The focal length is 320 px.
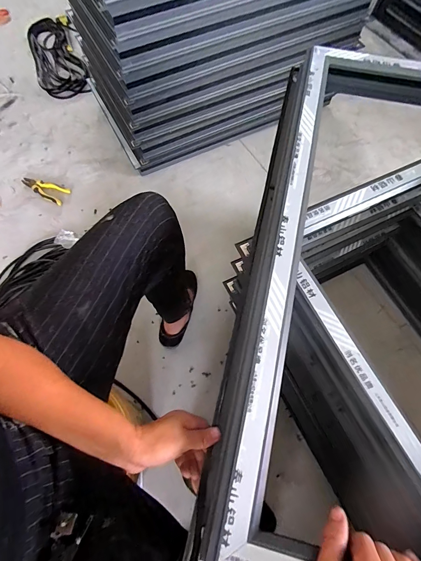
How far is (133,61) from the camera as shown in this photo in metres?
0.819

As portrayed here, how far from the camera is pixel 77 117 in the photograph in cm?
126.6

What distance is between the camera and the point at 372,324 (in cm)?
101.7

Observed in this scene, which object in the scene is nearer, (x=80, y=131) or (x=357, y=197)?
(x=357, y=197)

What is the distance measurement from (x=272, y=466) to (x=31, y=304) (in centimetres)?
71.3

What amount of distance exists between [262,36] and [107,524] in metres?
1.222

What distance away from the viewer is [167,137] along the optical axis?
42.53 inches

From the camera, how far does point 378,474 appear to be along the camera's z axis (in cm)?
47.4

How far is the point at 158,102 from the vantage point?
3.092ft

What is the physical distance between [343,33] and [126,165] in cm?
88.2

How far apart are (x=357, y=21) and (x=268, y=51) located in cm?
34.9

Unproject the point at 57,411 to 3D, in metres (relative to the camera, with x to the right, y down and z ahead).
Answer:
(-0.173, 0.149, 0.358)

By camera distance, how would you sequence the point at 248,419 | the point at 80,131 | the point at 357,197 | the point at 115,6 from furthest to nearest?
the point at 80,131 → the point at 115,6 → the point at 357,197 → the point at 248,419

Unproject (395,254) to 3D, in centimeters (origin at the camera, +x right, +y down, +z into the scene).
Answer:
(53.0, -7.3, 90.2)

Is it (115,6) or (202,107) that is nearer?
(115,6)

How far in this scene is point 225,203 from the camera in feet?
3.705

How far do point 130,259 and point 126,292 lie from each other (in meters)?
0.053

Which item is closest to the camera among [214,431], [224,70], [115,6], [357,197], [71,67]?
[214,431]

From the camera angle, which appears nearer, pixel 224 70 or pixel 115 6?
pixel 115 6

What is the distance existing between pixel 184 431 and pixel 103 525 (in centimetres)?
15.7

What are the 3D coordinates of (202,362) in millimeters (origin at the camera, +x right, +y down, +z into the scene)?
(-23, 239, 924)

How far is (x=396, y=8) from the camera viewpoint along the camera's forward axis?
147.7 cm

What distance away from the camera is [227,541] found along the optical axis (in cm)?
32.2
